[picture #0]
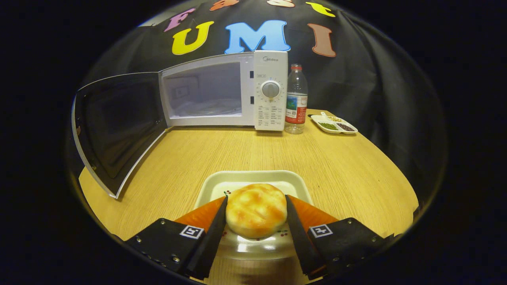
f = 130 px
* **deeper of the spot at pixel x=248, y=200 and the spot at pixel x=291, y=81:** The spot at pixel x=291, y=81
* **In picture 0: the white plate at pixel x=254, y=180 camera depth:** 8 inches
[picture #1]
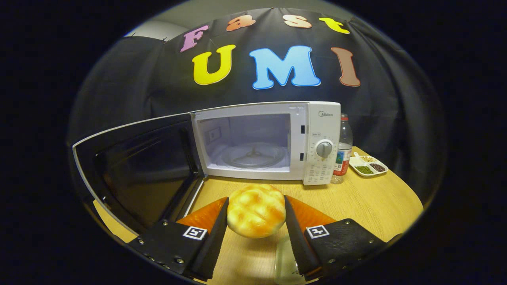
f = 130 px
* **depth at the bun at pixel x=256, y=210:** 4 inches
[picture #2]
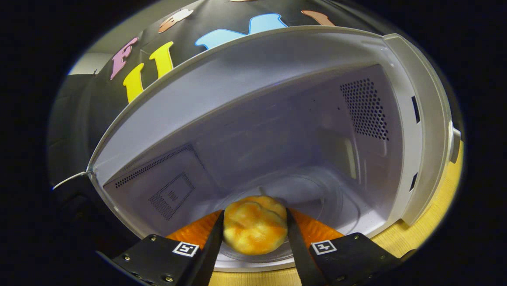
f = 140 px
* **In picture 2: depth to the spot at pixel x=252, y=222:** 4 inches
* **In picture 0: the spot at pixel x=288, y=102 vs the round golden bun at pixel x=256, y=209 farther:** The spot at pixel x=288, y=102
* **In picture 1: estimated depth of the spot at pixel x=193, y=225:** 3 inches
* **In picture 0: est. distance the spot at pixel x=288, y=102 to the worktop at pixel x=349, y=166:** 9 inches
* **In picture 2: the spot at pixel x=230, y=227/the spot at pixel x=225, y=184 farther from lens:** The spot at pixel x=225, y=184
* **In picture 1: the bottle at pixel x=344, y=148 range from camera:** 11 inches
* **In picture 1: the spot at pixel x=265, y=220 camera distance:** 4 inches
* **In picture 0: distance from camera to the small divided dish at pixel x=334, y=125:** 16 inches
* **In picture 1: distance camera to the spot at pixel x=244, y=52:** 21 inches
